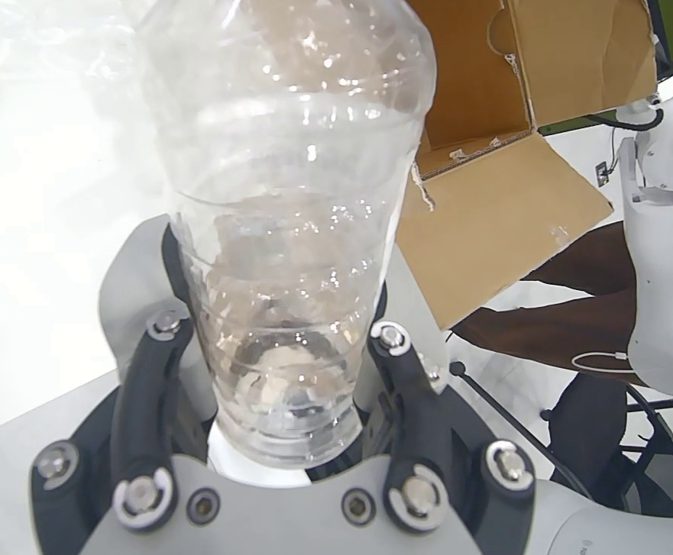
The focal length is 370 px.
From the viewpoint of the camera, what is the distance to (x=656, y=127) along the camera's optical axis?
1.431 feet

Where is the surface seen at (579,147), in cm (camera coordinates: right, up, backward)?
(125.6, 67.1, -197.0)

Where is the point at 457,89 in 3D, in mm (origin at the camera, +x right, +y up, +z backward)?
(139, 213, -418)

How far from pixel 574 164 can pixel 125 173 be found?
7.162 feet

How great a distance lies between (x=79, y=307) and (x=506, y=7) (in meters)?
0.519

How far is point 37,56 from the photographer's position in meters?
0.291

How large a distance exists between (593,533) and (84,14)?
80.2 centimetres

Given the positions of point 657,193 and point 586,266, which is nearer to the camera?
point 657,193

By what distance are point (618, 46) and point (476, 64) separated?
124 millimetres

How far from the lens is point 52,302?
32.7 cm

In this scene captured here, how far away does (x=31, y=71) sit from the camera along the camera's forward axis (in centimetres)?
29.0

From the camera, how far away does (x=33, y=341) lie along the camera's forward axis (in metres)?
0.320

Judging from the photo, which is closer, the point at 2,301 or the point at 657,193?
the point at 2,301

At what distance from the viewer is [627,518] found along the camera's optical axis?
47.1cm

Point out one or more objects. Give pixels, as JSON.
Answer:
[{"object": "clear bottle", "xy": [284, 134]}]

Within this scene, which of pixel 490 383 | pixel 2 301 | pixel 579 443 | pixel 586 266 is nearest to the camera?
pixel 2 301

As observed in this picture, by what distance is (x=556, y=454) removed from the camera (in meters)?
1.321

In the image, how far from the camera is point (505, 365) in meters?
1.777
